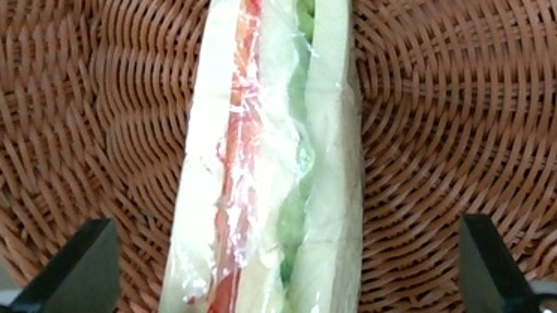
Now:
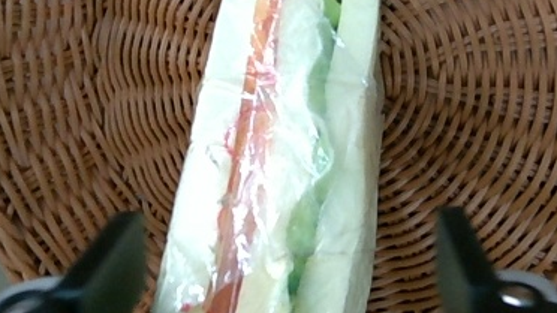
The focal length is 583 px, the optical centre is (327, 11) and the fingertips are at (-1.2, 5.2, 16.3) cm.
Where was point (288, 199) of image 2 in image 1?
[276, 198]
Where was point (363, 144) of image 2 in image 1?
[341, 143]
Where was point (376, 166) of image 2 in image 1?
[357, 163]
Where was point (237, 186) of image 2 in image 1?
[230, 189]
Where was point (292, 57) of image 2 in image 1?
[272, 70]
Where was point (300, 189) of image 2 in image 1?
[286, 187]
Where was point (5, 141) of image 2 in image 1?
[14, 170]
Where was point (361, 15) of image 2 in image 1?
[333, 27]
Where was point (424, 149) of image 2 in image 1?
[405, 144]
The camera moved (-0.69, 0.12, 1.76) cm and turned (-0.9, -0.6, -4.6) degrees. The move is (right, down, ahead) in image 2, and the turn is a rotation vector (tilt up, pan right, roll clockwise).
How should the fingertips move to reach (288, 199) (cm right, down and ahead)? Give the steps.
In image 1: (276, 198)
Lens distortion: small
Without the rotation = (276, 198) rotated by (0.9, 0.6, 4.6) degrees = (268, 183)
Parallax in x = 268 − 288 = -20 px
Pixels from centre = 268 − 327 = -59 px
Depth = (focal length × move right − pixels from centre × move ahead) / parallax = (583 × (-0.69) − (-59) × 1.76) / (-20) = (-402.27 − (-103.84)) / (-20) = -298.43 / (-20) = 14.9 cm
Right of the camera = (x − centre x) × depth / focal length = (288 − 327) × 14.9 / 583 = -1.0 cm
Down from the camera = (y − centre y) × depth / focal length = (199 − 11) × 14.9 / 583 = 4.8 cm
From the fingertips = (right, down, depth) − fingertips = (-1.0, 4.8, 14.9) − (-1.2, 5.2, 16.3) = (0.2, -0.4, -1.4) cm
Between the fingers? yes
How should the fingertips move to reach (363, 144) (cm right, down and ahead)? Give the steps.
In image 1: (341, 143)
Lens distortion: small
Without the rotation = (341, 143) rotated by (0.9, 0.6, 4.6) degrees = (337, 134)
Parallax in x = 337 − 363 = -26 px
Pixels from centre = 337 − 327 = 10 px
Depth = (focal length × move right − pixels from centre × move ahead) / parallax = (583 × (-0.69) − 10 × 1.76) / (-26) = (-402.27 − 17.6) / (-26) = -419.87 / (-26) = 16.1 cm
Right of the camera = (x − centre x) × depth / focal length = (363 − 327) × 16.1 / 583 = 1.0 cm
Down from the camera = (y − centre y) × depth / focal length = (144 − 11) × 16.1 / 583 = 3.7 cm
From the fingertips = (right, down, depth) − fingertips = (1.0, 3.7, 16.1) − (-1.2, 5.2, 16.3) = (2.2, -1.5, -0.2) cm
Between the fingers? maybe
